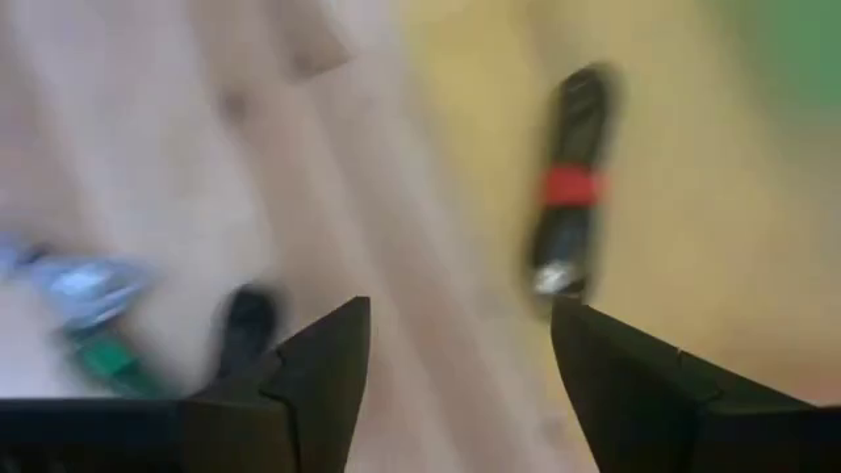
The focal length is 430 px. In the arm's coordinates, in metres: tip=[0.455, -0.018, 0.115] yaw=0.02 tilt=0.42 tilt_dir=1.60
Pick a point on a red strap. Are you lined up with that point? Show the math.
Red strap: pixel (573, 185)
Spot straight below the gripper: (443, 287)
Offset right in the picture: about 0.064 m
Offset up in the picture: about 0.052 m
Picture right, in the arm's axes = (cos(yaw), sin(yaw)) = (cos(0.02), sin(0.02)) = (1.000, 0.020)
Picture up, in the arm's axes = (-sin(yaw), cos(yaw)) = (-0.020, 1.000)
Move = offset right * picture right + offset up * picture up = 0.064 * (1.000, 0.020) + 0.052 * (-0.020, 1.000) = (0.063, 0.053) m
Goal = tip + move = (0.455, -0.018) + (0.063, 0.053) = (0.518, 0.035) m
Length of the move = sqrt(0.063^2 + 0.053^2) = 0.082 m
Lined up (within 0.02 m)? 0.082 >= 0.02, so no
